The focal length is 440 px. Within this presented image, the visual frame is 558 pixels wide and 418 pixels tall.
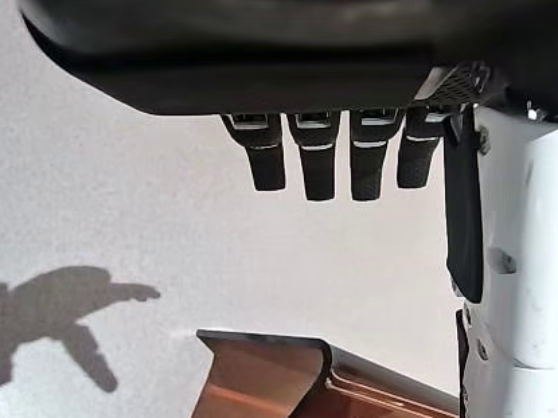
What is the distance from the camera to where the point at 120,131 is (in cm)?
73.6

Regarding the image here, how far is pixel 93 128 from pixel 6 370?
350 millimetres

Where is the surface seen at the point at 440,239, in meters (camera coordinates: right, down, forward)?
(0.421, 0.082, 1.090)

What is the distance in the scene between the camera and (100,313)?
0.64m

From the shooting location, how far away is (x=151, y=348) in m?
0.66

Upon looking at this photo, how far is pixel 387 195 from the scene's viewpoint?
40.47 inches

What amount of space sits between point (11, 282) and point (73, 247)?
81mm

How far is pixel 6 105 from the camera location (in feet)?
2.18

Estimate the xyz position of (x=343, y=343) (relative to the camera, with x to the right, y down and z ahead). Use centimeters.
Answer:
(12.7, 26.4, 83.6)

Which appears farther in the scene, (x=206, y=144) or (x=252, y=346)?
(x=206, y=144)

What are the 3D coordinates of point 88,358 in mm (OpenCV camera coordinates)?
(-250, 200, 619)

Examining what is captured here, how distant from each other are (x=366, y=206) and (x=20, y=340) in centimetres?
67.0

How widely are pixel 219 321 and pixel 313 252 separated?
23.6 centimetres

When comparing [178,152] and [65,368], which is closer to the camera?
[65,368]

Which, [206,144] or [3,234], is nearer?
[3,234]

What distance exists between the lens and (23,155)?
65.6cm

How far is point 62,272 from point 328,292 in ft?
1.48

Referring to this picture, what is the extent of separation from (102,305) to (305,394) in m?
0.36

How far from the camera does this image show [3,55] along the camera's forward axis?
68.1 cm

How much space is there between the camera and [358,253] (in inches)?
36.42

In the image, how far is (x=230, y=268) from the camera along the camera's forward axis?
760 millimetres
